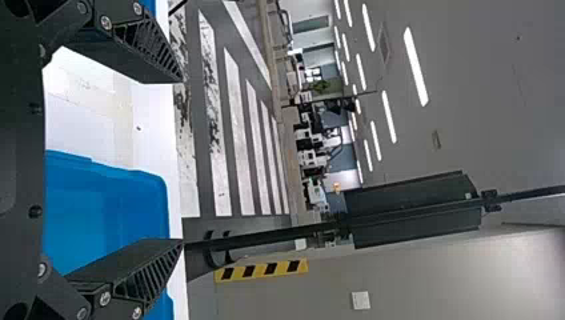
Given pixel [280, 154] and pixel [521, 87], return the one closer to the camera. -> Of pixel [280, 154] and pixel [521, 87], the one in front from the camera's view is pixel [521, 87].
pixel [413, 251] or pixel [473, 142] nearer to camera -> In this photo, of pixel [413, 251] and pixel [473, 142], the one closer to the camera is pixel [413, 251].
depth from camera for pixel [363, 276] -> By my estimate, pixel [363, 276] is 7.3 ft from the camera.
I need the actual distance from pixel [521, 87] to pixel [216, 251], not the on-screen one. -> Straight-line distance, pixel [521, 87] to pixel [216, 251]: 9.4 ft.
How far away does pixel [216, 251] sit from the point where this was shot? -> The z-distance from the camera to pixel [216, 251] is 8.2 ft.
